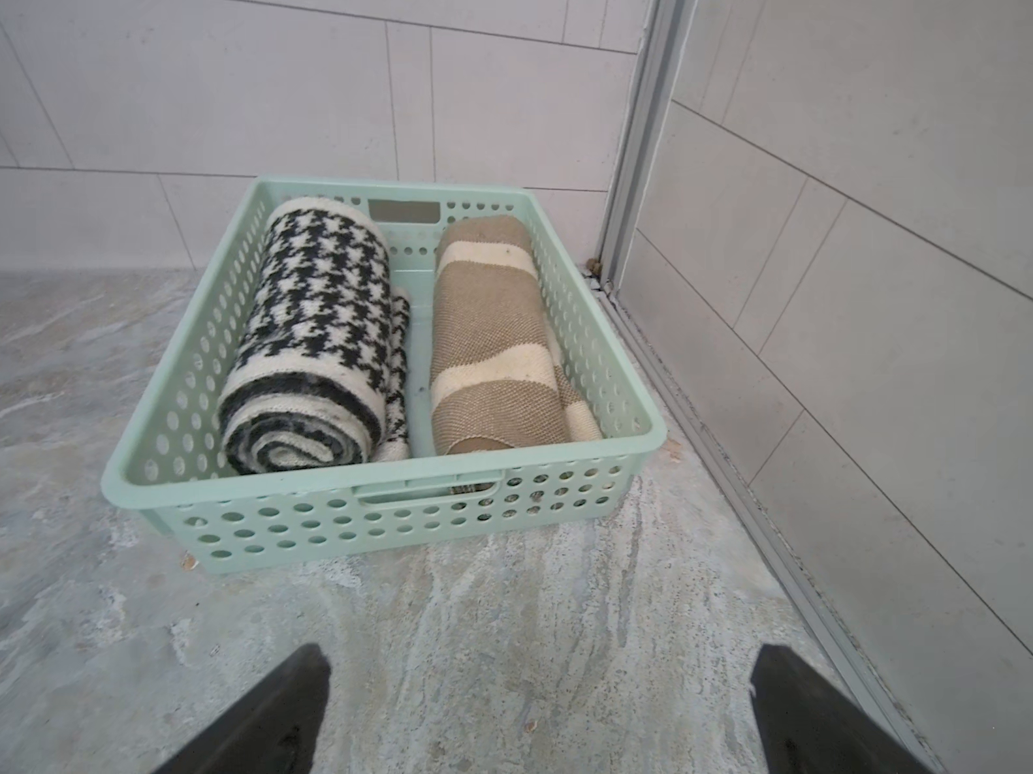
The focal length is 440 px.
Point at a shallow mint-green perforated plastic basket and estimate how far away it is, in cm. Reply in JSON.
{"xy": [407, 515], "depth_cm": 23.7}
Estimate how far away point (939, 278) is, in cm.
24.3
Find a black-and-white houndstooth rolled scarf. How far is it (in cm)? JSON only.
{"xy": [311, 324], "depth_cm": 27.1}
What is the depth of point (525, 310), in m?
0.318
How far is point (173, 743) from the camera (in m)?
0.188
